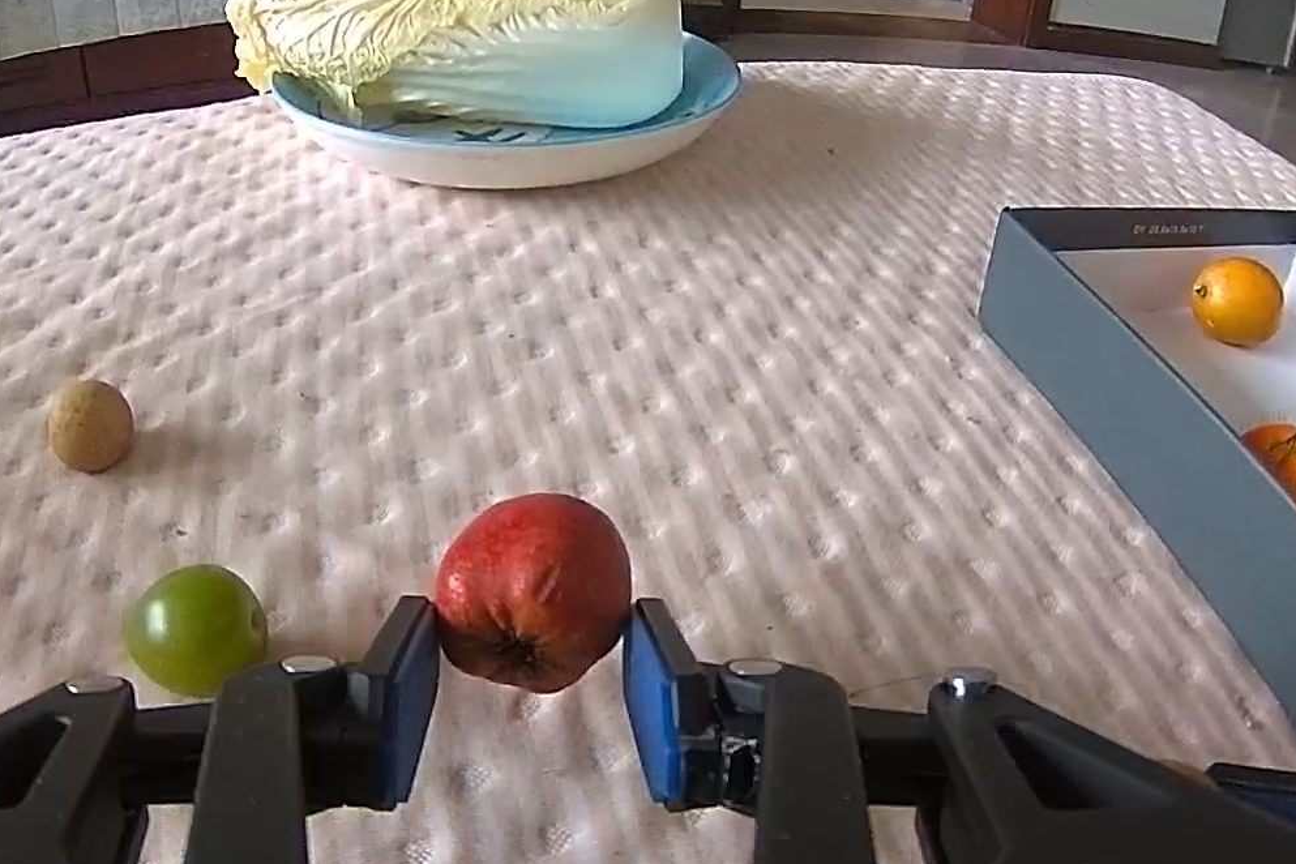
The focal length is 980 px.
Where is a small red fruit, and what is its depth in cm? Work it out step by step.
Position in the image: (531, 591)
Edge pixels: (510, 684), (557, 494)
Apparent span = √((557 − 510)² + (684 − 494)²) = 196 px
Real span ≈ 3.0 cm
Depth = focal length × real span ÷ apparent span = 980 × 3.0 ÷ 196 = 15.0 cm
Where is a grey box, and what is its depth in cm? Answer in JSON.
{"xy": [1220, 509], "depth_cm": 18.8}
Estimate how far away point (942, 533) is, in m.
0.222
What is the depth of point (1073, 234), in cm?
28.3
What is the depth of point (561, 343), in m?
0.287
